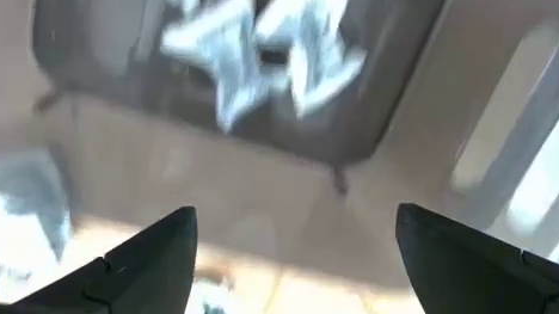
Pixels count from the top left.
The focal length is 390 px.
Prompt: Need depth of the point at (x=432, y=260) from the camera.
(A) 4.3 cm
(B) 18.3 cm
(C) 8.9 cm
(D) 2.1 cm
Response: (C)

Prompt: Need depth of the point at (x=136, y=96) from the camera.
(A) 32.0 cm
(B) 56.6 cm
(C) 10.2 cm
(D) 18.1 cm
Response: (D)

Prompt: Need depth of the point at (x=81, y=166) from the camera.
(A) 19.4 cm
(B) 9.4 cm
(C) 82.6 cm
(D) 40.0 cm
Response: (A)

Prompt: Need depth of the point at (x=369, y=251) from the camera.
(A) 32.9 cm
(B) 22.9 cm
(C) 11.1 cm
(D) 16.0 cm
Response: (B)

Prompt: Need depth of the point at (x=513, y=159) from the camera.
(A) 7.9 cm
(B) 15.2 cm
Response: (B)

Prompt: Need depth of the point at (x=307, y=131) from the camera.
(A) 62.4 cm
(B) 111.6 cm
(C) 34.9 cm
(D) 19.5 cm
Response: (D)

